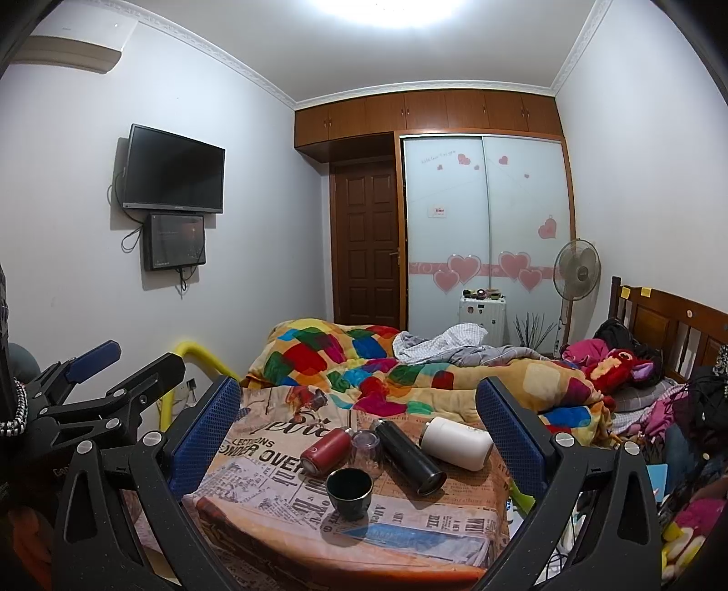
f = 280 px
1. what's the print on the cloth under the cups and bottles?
newspaper print
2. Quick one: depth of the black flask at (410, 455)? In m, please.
In this image, the depth of the black flask at (410, 455) is roughly 0.44m.
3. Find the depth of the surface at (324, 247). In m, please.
The z-distance from the camera to the surface at (324, 247) is 3.17m.
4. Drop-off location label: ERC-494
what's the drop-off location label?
ERC-494
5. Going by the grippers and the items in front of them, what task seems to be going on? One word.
Sorting
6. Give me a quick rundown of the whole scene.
It's a cluttered bedroom with a messy bed, a wall-mounted TV, a standing fan and a wardrobe with sliding doors. In front, a few bottles and cups sit on a covered surface between two gripper jaws. Clothes and soft toys are piled up on the right.
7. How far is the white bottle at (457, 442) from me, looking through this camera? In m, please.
The distance between the lens and the white bottle at (457, 442) is 0.44m.
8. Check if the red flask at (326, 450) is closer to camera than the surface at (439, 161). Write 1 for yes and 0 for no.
1
